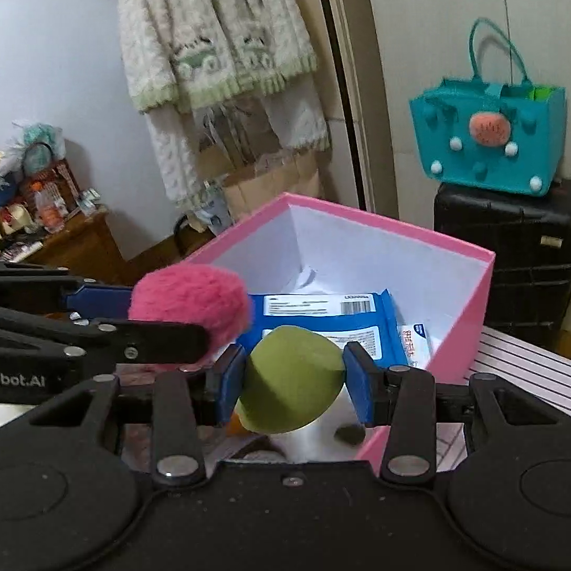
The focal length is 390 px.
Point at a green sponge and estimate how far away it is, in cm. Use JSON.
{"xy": [296, 369], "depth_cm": 13.0}
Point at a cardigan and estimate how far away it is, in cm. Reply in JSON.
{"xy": [211, 23], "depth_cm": 88.8}
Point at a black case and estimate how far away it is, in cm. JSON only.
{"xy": [535, 236], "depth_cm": 68.1}
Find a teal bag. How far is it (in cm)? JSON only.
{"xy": [494, 137], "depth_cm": 63.6}
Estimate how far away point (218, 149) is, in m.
1.547
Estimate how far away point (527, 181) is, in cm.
66.3
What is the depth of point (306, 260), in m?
0.399
